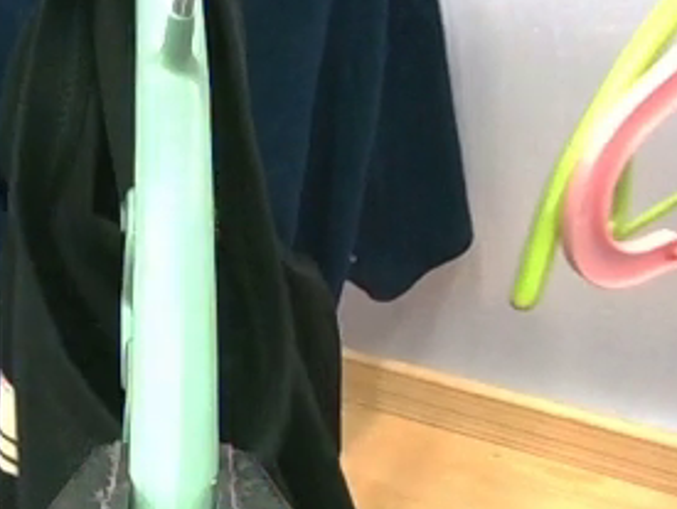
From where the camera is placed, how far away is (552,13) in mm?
719

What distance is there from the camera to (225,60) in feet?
0.630

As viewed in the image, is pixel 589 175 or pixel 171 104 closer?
pixel 171 104

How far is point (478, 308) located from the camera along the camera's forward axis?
85.3 cm

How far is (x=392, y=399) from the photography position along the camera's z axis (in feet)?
2.745

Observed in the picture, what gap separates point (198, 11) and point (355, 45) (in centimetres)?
49.6

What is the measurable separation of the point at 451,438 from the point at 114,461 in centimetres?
70.9

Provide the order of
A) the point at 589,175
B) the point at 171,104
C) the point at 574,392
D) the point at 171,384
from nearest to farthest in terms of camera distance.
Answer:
the point at 171,384, the point at 171,104, the point at 589,175, the point at 574,392

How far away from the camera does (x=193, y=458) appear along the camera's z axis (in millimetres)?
121

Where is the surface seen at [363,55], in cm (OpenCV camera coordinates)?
(1.4, -13.1, 66.4)

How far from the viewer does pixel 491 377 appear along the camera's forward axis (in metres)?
0.884

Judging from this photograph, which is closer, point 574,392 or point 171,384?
point 171,384

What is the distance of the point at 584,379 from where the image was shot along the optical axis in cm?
85.6

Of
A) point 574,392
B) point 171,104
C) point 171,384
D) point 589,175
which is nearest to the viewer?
point 171,384

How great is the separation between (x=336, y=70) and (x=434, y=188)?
0.142m

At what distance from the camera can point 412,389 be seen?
2.706 ft

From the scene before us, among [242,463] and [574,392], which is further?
[574,392]

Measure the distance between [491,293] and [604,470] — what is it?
0.170 meters

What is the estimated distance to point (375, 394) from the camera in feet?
2.764

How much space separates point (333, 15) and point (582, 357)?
37.6cm

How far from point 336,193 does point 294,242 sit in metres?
0.045

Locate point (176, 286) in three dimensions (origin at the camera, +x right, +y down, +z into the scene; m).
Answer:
(-0.023, 0.004, 0.136)

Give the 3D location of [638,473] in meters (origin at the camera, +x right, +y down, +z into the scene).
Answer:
(0.226, 0.168, 0.763)
